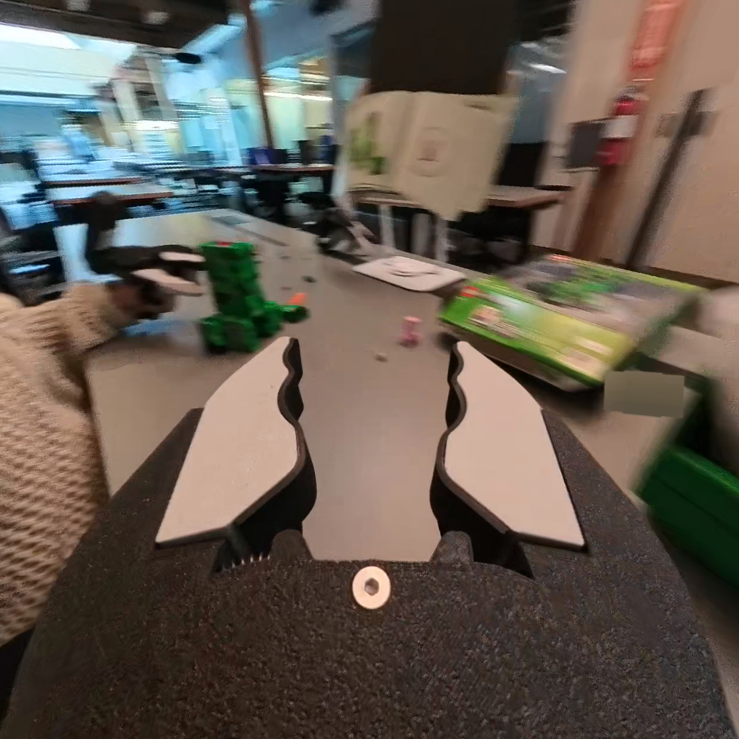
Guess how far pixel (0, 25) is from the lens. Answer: 426 centimetres
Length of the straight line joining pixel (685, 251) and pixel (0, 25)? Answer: 856 centimetres
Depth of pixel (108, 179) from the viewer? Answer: 315 centimetres
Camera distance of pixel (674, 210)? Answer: 277 centimetres
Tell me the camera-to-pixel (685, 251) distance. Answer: 281 centimetres
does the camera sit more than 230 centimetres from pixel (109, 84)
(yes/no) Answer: Yes
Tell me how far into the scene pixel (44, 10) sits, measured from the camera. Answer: 436 centimetres
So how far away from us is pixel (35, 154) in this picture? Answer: 335 centimetres
